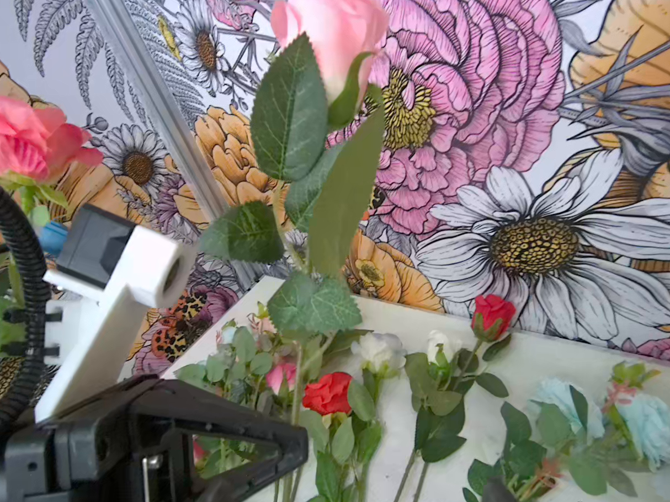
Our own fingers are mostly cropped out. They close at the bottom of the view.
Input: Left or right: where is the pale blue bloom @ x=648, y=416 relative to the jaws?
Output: right
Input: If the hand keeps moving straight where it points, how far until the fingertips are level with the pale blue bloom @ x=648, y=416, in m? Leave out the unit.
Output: 0.198
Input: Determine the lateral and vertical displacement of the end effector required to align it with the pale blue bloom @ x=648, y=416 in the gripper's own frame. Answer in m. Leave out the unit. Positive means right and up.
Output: (0.275, -0.171)
